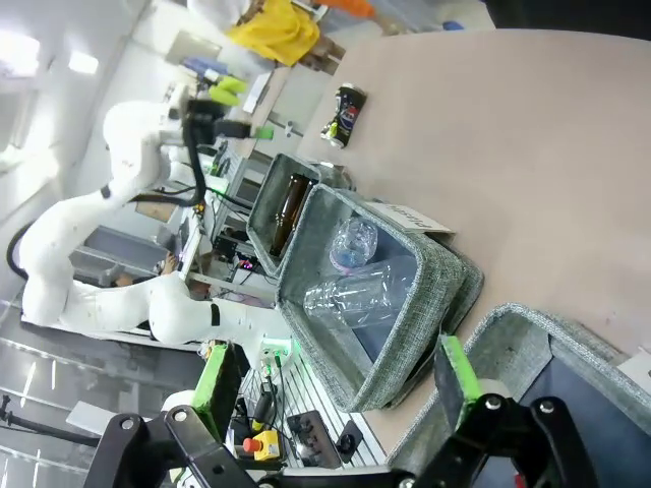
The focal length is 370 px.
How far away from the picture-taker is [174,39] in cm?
400.0

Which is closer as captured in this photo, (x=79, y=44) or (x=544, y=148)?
(x=544, y=148)

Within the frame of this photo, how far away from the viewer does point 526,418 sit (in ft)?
0.299

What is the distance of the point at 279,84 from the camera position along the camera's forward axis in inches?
85.73

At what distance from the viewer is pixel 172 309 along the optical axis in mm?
826

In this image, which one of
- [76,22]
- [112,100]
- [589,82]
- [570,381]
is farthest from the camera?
[112,100]

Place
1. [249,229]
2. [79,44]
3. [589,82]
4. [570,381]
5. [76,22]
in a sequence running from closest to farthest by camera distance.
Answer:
1. [570,381]
2. [589,82]
3. [249,229]
4. [76,22]
5. [79,44]

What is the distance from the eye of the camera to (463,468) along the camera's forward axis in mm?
75

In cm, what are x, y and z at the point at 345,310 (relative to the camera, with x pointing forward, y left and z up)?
(57.6, -3.0, -9.4)

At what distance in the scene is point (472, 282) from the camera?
0.391 meters

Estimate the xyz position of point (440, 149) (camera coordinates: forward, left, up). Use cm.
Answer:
(51.2, -16.8, 14.8)

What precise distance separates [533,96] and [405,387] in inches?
15.67

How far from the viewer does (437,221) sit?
1.577ft

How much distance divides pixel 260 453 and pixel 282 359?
0.889 ft

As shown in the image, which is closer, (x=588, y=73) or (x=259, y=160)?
(x=588, y=73)

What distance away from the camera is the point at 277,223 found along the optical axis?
921 millimetres

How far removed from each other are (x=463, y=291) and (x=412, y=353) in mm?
89

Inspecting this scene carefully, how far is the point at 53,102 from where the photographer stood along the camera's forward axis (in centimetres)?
262.3

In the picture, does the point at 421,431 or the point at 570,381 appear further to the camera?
the point at 421,431

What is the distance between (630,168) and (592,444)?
255mm

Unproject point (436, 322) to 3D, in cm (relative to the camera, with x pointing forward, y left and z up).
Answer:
(38.0, -11.8, -7.7)

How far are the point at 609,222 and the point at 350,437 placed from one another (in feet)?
2.069

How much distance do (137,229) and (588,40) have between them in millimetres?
5605
